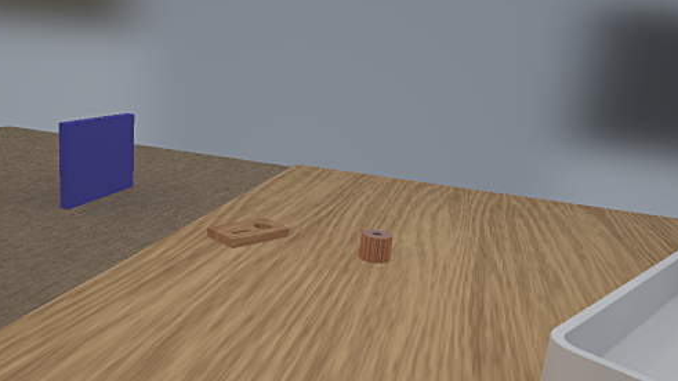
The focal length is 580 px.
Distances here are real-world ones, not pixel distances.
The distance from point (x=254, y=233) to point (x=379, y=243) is 116mm.
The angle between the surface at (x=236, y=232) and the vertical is 87 degrees.
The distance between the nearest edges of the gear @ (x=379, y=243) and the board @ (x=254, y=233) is 76mm.
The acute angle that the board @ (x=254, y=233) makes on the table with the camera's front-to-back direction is 41 degrees.
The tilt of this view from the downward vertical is 77 degrees.
